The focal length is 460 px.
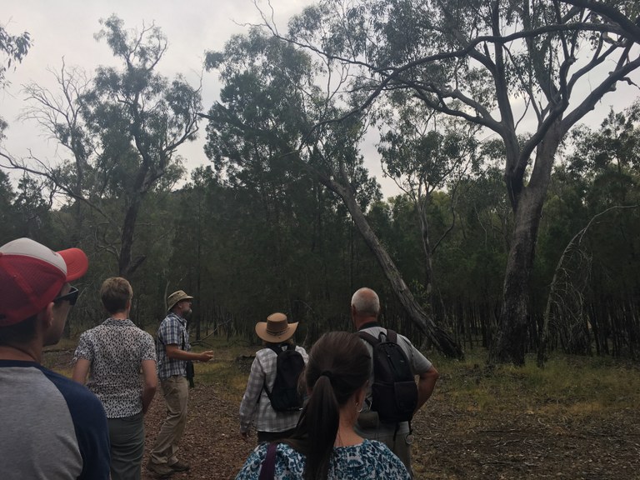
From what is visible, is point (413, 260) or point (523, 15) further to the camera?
point (413, 260)

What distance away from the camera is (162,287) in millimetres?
23625

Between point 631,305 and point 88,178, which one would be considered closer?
point 631,305

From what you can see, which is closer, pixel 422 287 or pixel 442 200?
pixel 422 287

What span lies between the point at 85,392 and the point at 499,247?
24416 millimetres

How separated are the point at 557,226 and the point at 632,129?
6.18 meters

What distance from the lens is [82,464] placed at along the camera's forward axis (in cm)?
114

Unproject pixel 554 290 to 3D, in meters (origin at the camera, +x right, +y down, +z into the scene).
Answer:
(5.92, 1.27, 11.58)

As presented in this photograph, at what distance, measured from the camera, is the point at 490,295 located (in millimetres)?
18859

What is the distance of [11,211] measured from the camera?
2580cm

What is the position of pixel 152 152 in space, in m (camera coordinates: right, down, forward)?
(-7.24, -3.77, 19.88)

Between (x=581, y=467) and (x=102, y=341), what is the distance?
485 centimetres

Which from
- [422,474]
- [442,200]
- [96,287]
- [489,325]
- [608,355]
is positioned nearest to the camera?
[422,474]

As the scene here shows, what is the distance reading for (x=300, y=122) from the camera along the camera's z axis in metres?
17.1

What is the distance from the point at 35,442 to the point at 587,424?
7.24 meters

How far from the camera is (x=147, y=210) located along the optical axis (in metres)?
28.8

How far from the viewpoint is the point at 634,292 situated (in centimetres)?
1493

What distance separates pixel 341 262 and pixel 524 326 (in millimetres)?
8708

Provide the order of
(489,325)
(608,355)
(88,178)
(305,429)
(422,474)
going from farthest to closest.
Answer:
(88,178)
(489,325)
(608,355)
(422,474)
(305,429)

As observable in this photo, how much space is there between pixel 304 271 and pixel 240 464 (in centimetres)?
1149

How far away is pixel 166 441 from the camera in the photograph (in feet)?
15.0

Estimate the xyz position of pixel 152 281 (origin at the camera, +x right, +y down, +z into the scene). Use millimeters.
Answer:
(-9192, 2269, 25250)

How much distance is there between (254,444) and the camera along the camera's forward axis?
618cm
